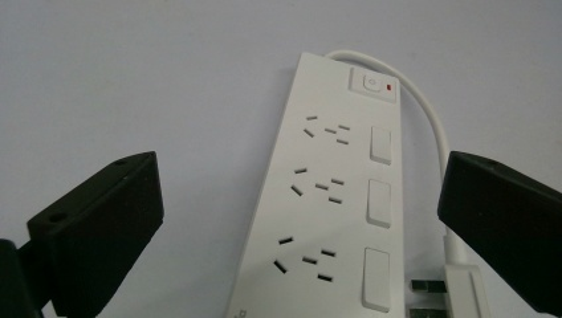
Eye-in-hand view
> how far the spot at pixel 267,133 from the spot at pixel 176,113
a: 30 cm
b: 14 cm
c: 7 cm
c
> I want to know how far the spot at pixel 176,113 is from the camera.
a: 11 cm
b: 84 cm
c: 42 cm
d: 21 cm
d
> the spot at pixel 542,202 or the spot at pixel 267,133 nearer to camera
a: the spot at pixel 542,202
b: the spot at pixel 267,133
a
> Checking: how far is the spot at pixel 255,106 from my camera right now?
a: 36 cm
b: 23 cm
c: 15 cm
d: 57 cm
b
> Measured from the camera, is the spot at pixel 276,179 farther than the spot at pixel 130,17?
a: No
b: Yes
a
